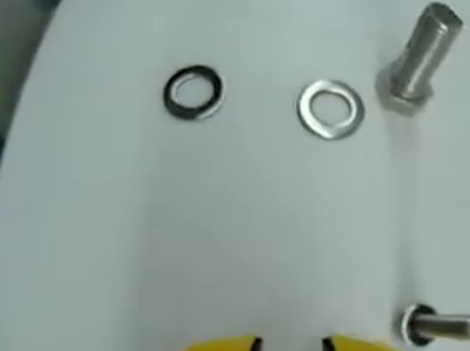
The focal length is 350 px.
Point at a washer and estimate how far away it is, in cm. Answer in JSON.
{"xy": [321, 87], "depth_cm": 19.0}
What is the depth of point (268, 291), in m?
0.155
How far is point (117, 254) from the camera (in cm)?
15.7
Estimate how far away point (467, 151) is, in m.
0.183
